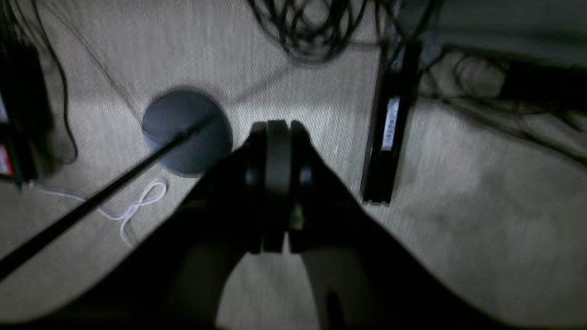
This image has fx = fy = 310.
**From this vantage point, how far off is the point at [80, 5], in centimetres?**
about 72.8cm

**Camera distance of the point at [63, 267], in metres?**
about 1.123m

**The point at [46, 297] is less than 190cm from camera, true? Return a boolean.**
true

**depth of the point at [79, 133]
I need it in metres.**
about 0.873m

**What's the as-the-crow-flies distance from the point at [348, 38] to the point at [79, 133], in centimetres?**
about 80.5cm

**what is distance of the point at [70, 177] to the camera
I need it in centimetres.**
about 94.1cm

